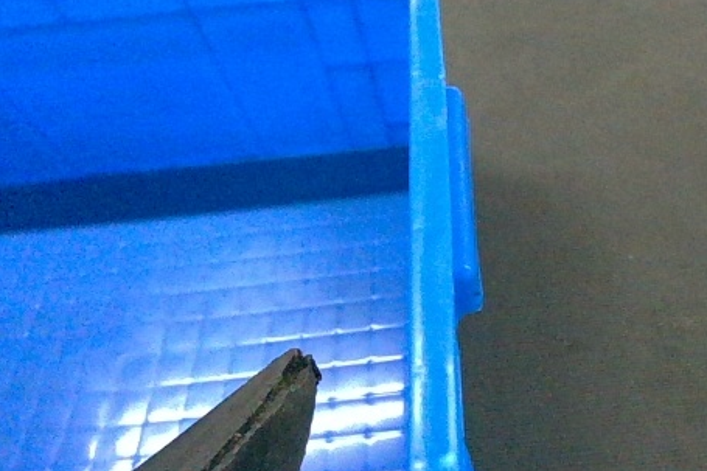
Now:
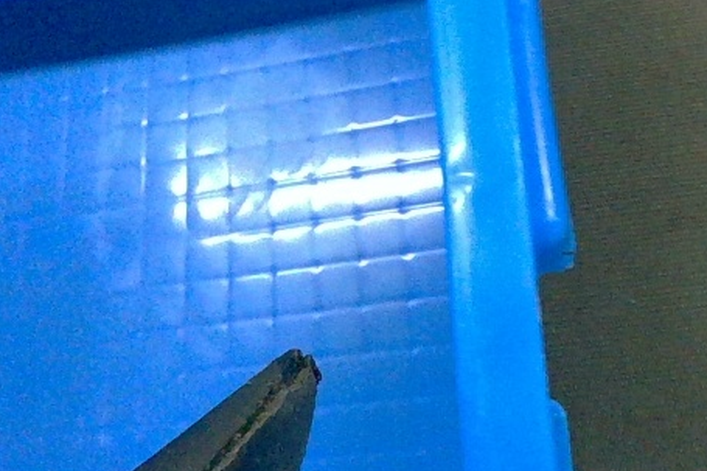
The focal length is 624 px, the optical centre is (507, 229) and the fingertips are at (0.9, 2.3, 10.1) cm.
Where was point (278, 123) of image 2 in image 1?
[281, 271]
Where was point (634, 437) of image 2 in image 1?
out of view
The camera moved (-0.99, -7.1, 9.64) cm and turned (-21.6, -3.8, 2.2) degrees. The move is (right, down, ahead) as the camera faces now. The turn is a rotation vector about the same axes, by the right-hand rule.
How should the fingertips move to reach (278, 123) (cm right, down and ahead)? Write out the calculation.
Match in image 1: (281, 271)
Lens distortion: small
With the camera's turn undone = (281, 271) rotated by (21.6, 3.8, -2.2) degrees = (316, 39)
Parallax in y = 39 - 123 = -84 px
Pixels from centre = 39 - 229 = -190 px
Depth = (focal length * move down - pixels from centre * move ahead) / parallax = (624 * (-7.1) - (-190) * 9.64) / (-84) = (-4430.4 - (-1831.6)) / (-84) = -2598.8 / (-84) = 30.9 cm
Right of the camera = (x - centre x) * depth / focal length = (278 - 507) * 30.9 / 624 = -11.3 cm
Down from the camera = (y - centre y) * depth / focal length = (123 - 229) * 30.9 / 624 = -5.2 cm
Offset = (right, down, depth) - fingertips = (-11.3, -5.2, 30.9) - (0.9, 2.3, 10.1) = (-12.2, -7.5, 20.8) cm
Between the fingers? no
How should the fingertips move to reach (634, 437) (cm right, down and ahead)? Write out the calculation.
Match in image 1: out of view, so can't triangulate
Depth ≈ 26.0 cm
Right of the camera = (x - centre x) * depth / focal length = (634 - 507) * 26.0 / 624 = 5.3 cm
Down from the camera = (y - centre y) * depth / focal length = (437 - 229) * 26.0 / 624 = 8.7 cm
Offset = (right, down, depth) - fingertips = (5.3, 8.7, 26.0) - (0.9, 2.3, 10.1) = (4.4, 6.4, 15.9) cm
Between the fingers? no
